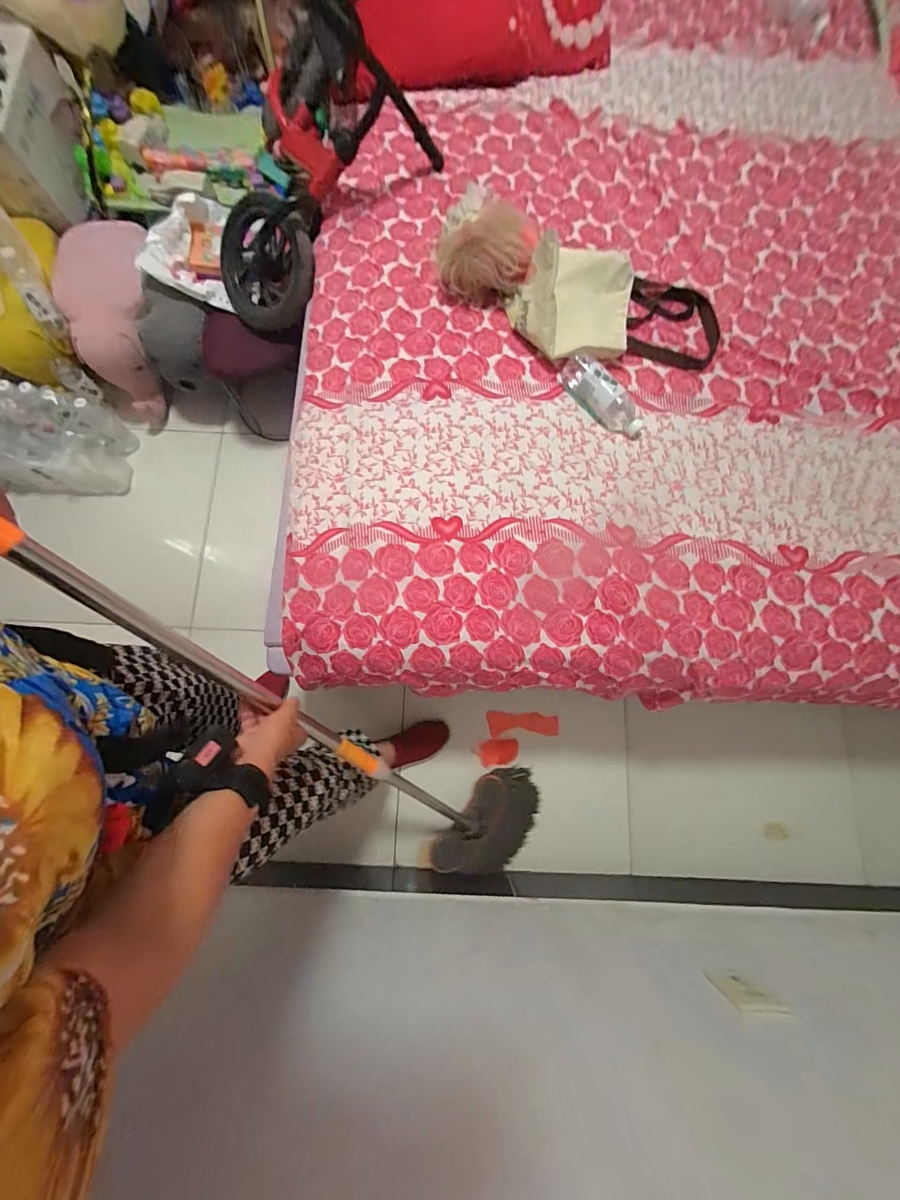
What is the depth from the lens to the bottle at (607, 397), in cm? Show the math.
Opposite edges: (567, 361), (639, 436)
Real size across the line of sight: about 19.1 cm
Size in the image = sqrt((639 - 567)^2 + (436 - 361)^2) = 104 px
Focal length: about 420 px
Depth = focal length * real size / size in the image = 420 * 19.1 / 104 = 77.1 cm
